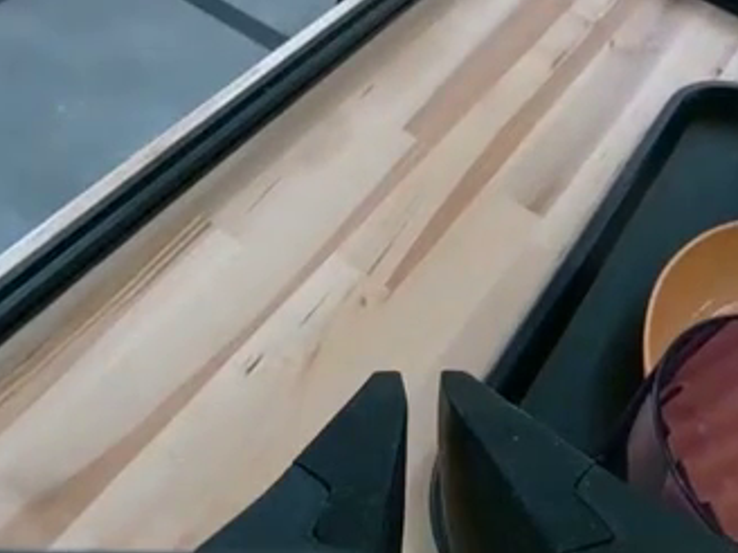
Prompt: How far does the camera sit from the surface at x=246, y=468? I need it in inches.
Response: 14.0 in

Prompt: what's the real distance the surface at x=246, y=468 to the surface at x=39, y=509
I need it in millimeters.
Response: 96 mm

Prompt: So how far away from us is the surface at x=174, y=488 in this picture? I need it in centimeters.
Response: 34.6 cm

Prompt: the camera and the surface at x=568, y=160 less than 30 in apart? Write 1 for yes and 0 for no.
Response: 1

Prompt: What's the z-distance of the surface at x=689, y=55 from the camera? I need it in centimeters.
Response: 60.5 cm

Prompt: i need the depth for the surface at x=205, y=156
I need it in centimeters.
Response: 44.9 cm

